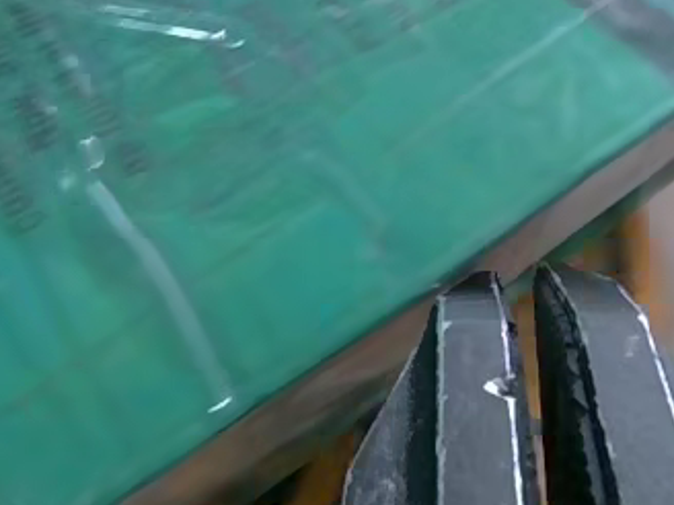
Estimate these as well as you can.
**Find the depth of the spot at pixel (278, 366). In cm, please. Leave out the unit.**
9.4

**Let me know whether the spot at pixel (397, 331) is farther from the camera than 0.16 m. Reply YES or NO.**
NO

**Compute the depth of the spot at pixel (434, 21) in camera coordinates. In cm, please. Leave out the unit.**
11.3

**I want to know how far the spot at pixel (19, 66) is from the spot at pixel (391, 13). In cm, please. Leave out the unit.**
5.2

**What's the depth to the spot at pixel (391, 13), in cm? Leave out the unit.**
11.4

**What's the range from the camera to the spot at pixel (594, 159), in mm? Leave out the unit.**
102

